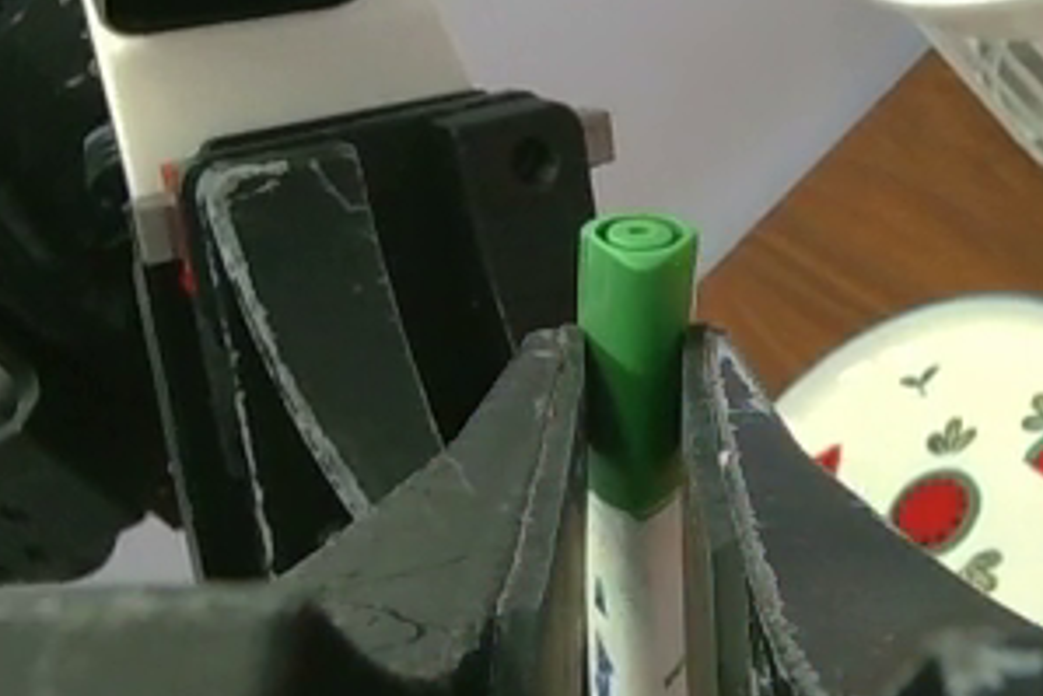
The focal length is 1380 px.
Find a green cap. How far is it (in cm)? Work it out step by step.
Position in the image: (638, 257)
Opposite edges: (618, 500), (642, 214)
Size in the image = √((642 − 618)² + (500 − 214)²) = 287 px
True size ≈ 3.1 cm
Depth = focal length × true size ÷ size in the image = 1380 × 3.1 ÷ 287 = 14.9 cm
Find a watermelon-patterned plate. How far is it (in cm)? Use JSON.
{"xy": [988, 421], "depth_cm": 54.8}
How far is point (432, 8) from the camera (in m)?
0.231
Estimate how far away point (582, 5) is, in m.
0.743
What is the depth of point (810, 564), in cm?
8.5
